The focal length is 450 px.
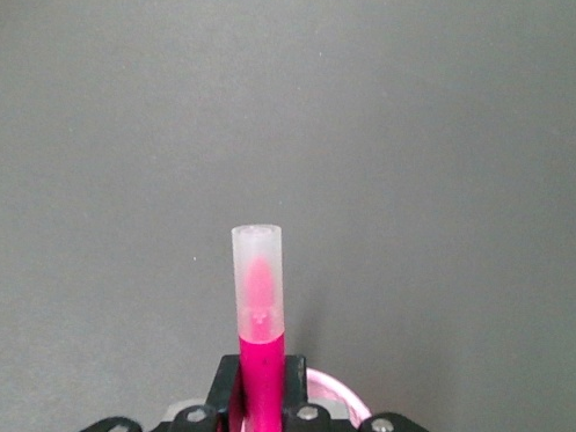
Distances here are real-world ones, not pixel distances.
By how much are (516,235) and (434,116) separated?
133mm

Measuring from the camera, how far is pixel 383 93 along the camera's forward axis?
427mm

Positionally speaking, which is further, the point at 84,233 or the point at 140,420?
the point at 84,233

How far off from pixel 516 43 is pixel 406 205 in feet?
0.899

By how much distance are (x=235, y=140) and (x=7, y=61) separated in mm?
187

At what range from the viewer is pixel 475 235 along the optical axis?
37.7 centimetres

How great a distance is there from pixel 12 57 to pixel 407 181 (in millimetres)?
335

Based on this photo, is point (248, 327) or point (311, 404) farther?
point (248, 327)

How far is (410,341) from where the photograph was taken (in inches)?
12.73

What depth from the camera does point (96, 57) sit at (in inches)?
14.80

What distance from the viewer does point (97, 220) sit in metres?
0.315

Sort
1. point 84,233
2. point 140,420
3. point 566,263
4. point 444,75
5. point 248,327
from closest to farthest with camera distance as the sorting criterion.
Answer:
1. point 248,327
2. point 140,420
3. point 84,233
4. point 566,263
5. point 444,75

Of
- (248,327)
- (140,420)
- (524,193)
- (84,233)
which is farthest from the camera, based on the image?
(524,193)

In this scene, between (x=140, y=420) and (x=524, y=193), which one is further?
(x=524, y=193)

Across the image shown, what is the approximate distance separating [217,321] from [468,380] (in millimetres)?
186

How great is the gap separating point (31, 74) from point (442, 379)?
0.388 metres

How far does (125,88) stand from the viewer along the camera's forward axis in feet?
1.208

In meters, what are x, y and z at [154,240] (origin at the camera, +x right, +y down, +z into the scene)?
(-0.094, 0.017, 0.317)

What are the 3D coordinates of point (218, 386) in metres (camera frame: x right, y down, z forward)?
(-0.022, 0.053, 0.137)

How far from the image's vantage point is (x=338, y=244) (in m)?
0.346

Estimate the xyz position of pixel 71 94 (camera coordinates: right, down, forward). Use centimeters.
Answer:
(-17.0, -9.5, 35.5)

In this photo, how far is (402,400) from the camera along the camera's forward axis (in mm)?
303

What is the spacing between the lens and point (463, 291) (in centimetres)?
35.1
